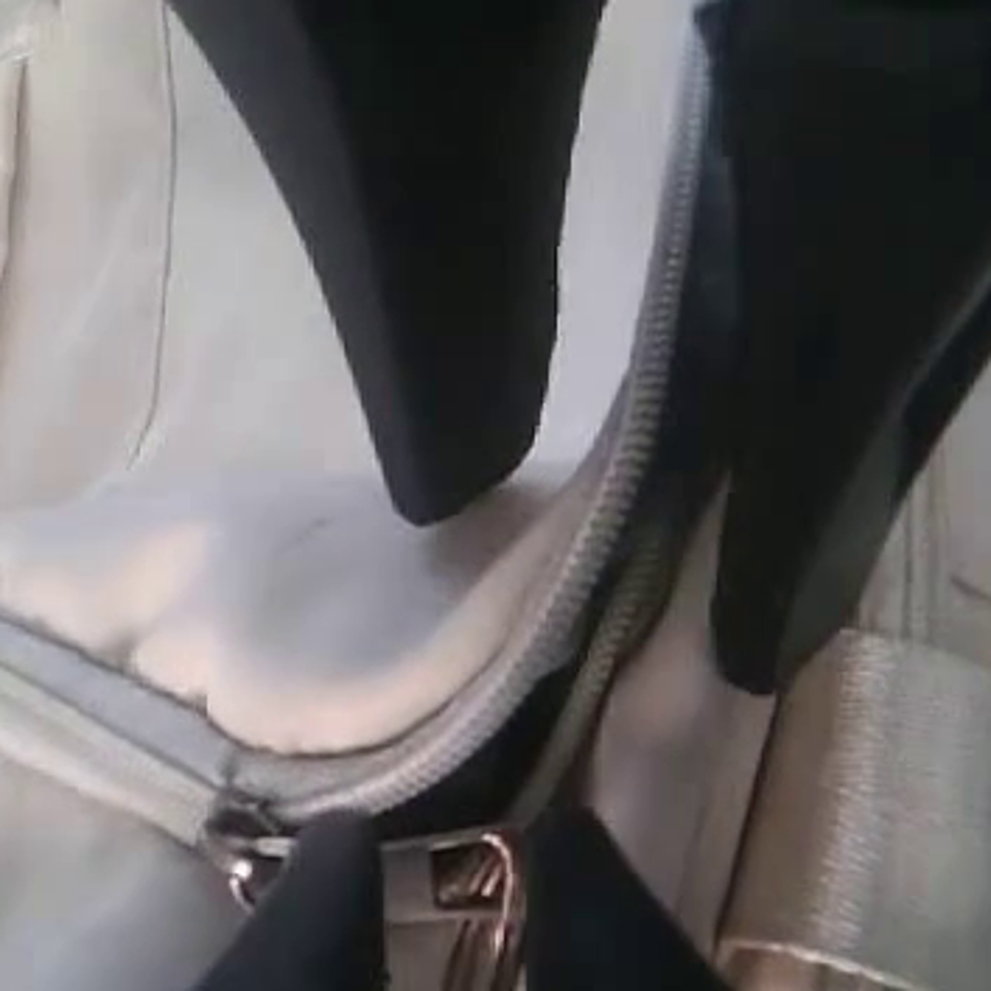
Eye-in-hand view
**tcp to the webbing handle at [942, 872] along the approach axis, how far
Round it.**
2 centimeters.

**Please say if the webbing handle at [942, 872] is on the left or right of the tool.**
Right.

